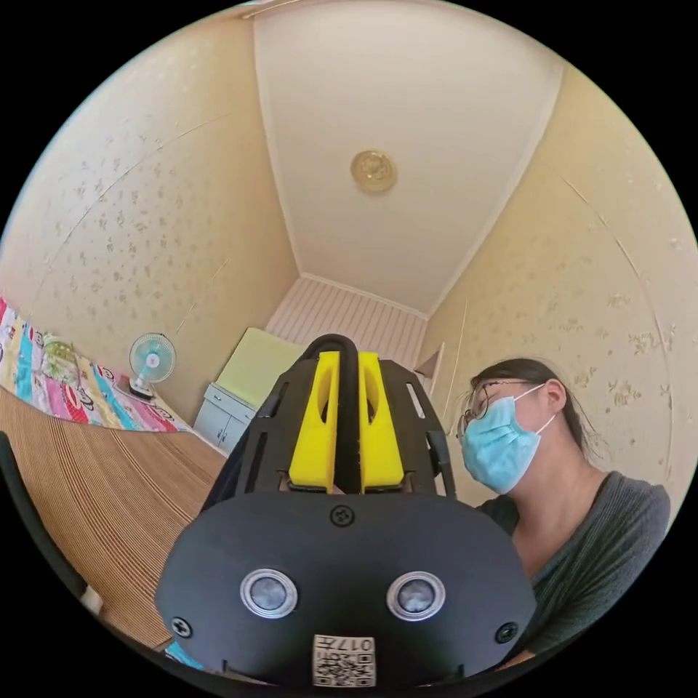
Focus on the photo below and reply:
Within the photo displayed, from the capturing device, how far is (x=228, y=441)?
2428 millimetres

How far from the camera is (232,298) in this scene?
8.785 ft

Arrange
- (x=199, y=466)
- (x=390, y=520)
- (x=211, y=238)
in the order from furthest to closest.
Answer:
1. (x=211, y=238)
2. (x=199, y=466)
3. (x=390, y=520)

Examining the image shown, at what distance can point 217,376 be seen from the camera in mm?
2915

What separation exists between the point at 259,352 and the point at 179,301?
1.515 meters

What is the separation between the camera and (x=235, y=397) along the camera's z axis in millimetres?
2684

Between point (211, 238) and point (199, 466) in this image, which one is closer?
point (199, 466)

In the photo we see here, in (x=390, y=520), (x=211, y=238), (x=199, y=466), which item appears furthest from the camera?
(x=211, y=238)

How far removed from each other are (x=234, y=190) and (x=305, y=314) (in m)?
2.540

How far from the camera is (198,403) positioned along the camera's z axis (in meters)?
2.652

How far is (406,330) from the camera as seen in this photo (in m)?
3.899

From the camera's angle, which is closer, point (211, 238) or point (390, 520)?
point (390, 520)

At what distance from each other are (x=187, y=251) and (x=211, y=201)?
64.2 cm

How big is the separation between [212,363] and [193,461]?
2.199 m

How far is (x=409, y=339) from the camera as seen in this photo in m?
3.824

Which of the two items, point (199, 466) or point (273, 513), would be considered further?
point (199, 466)

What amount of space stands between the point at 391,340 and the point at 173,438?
138.99 inches

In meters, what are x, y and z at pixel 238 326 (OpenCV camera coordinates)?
(-1.845, -0.520, 3.047)

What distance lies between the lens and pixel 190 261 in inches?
68.23

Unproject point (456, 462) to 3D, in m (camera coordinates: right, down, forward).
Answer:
(0.718, 0.703, 1.172)

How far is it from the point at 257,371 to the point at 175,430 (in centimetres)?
186.8

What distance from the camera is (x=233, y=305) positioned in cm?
277.9

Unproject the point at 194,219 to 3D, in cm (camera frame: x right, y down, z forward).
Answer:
(-166.4, -146.5, 149.7)
